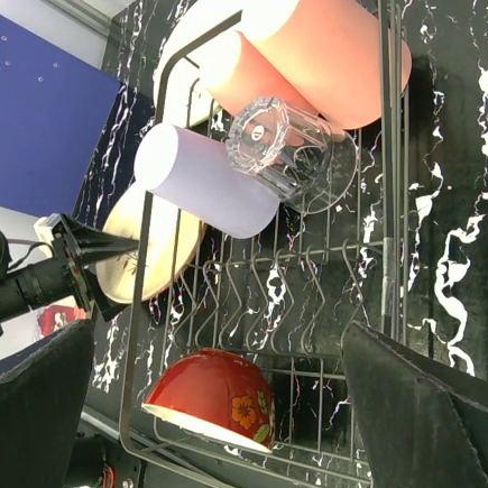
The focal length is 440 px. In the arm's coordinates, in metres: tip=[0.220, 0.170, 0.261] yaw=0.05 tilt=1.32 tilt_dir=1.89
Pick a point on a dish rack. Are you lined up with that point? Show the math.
Dish rack: at (257, 300)
Spot straight below the gripper: (467, 377)
Offset right in the image: about -0.189 m
Offset up in the image: about 0.096 m
Image right, in the arm's axes = (cos(yaw), sin(yaw)) = (cos(0.05), sin(0.05)) = (0.999, 0.050)
Image up, in the arm's axes = (-sin(yaw), cos(yaw)) = (-0.050, 0.999)
Move = offset right * image right + offset up * image up = -0.189 * (0.999, 0.050) + 0.096 * (-0.050, 0.999) = (-0.194, 0.086) m
Target = tip + move = (0.220, 0.170) + (-0.194, 0.086) = (0.026, 0.256) m
Length of the move = sqrt((-0.194)^2 + 0.086^2) = 0.212 m
Lined up (within 0.02 m)? 0.212 >= 0.02, so no
